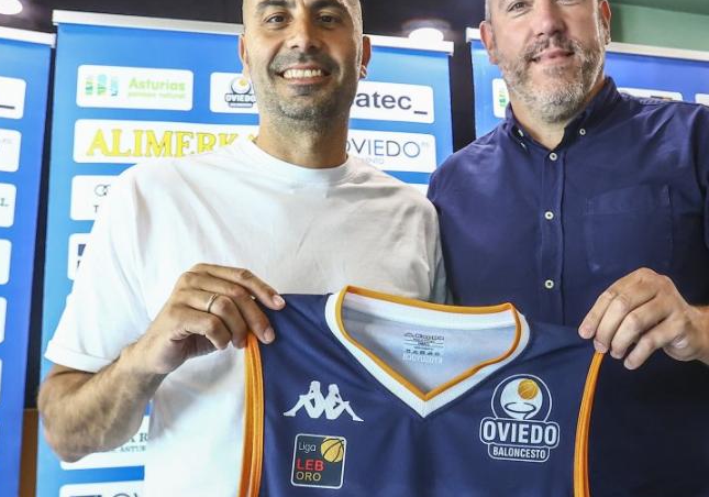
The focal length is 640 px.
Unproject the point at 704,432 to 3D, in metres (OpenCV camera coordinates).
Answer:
(0.62, 0.33, 1.03)

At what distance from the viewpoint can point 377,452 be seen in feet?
2.86

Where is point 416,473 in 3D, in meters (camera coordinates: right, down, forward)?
(0.09, 0.31, 0.86)

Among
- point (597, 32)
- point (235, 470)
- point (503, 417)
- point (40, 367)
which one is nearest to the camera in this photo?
point (503, 417)

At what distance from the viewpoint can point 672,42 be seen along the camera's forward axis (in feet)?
8.64

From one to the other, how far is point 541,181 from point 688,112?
1.08 feet

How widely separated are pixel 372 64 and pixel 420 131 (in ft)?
0.90

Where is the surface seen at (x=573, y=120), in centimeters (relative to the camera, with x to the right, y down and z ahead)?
(44, -26, 126)

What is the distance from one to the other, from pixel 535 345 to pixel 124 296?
74 centimetres

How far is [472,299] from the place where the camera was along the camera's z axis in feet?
4.06

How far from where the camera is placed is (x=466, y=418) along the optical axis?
877 mm

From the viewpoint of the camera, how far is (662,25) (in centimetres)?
264

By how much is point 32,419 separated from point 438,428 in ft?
5.36

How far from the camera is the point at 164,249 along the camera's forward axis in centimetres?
123

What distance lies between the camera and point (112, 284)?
1228 mm

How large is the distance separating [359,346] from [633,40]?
2292 mm

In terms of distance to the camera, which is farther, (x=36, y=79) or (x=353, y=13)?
(x=36, y=79)

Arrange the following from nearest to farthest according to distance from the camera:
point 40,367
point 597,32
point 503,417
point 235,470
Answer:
point 503,417, point 235,470, point 597,32, point 40,367

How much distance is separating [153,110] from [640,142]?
59.9 inches

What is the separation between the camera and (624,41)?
2642 millimetres

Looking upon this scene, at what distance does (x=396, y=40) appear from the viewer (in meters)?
2.27

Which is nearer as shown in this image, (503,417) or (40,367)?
(503,417)

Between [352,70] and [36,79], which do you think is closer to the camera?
[352,70]
